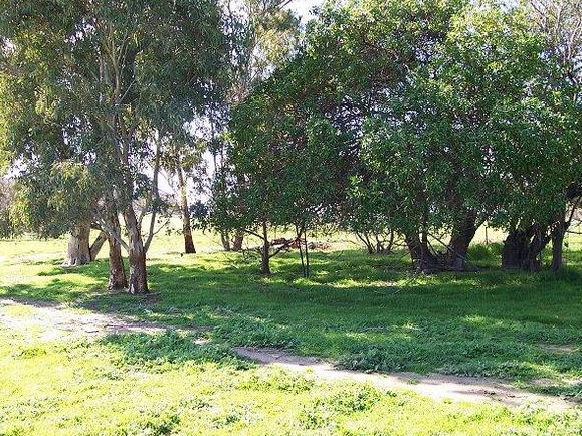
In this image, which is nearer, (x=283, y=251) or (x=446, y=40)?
(x=446, y=40)

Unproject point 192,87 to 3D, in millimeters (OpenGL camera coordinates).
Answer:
(-3035, 4009, -18911)

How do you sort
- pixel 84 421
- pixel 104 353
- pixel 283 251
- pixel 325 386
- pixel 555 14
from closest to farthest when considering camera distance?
pixel 84 421, pixel 325 386, pixel 104 353, pixel 555 14, pixel 283 251

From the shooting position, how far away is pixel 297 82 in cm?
1827

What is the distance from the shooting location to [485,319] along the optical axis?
45.9ft

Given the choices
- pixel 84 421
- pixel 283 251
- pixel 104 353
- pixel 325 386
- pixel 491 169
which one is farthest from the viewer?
pixel 283 251

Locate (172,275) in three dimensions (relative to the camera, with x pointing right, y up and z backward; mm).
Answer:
(-4639, -2260, -23977)

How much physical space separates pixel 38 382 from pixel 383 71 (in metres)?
12.9

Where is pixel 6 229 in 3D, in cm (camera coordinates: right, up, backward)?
(-945, -38, -2027)

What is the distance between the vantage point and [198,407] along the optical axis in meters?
7.89

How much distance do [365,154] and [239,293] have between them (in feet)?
21.3

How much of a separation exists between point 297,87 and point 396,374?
428 inches

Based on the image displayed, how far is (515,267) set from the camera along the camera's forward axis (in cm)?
2232

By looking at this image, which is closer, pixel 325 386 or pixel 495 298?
pixel 325 386

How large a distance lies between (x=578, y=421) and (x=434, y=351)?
3.70 metres

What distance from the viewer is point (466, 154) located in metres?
14.8

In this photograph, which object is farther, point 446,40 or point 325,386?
point 446,40

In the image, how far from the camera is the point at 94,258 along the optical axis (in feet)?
104

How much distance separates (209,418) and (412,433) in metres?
2.42

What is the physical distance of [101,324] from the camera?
14555mm

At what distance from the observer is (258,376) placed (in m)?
9.28

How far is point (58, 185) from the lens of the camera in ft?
55.8

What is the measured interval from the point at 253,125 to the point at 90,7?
18.7 ft
